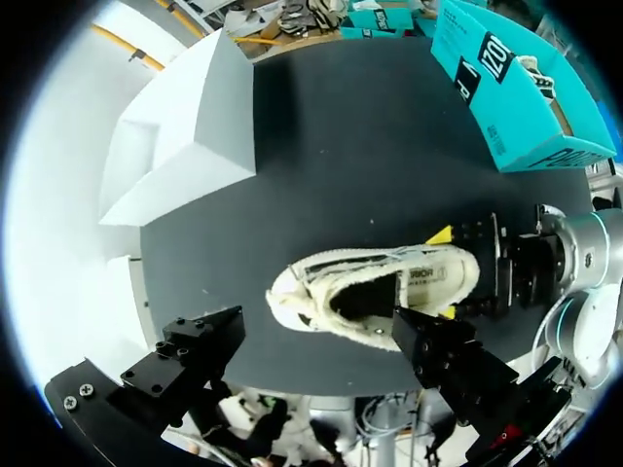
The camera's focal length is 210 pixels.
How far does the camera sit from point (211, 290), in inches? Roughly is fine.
Approximately 13 inches.
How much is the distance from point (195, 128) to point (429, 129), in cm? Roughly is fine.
Approximately 31 centimeters.
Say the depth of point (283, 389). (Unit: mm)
Approximately 299 millimeters.
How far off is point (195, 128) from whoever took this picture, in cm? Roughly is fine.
Approximately 17 centimeters.
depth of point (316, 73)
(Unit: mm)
Approximately 288 millimeters.
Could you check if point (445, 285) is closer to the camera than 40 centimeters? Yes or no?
Yes.
